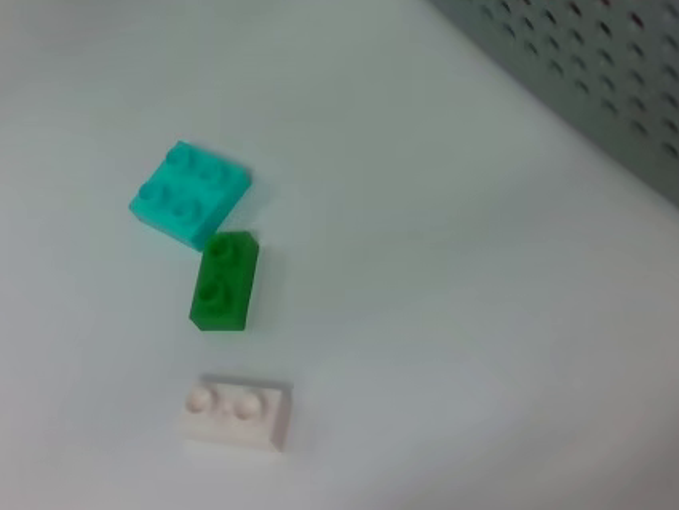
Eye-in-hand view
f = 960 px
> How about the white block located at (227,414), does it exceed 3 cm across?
no
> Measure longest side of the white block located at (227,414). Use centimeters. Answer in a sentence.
I'd say 3.2 cm.
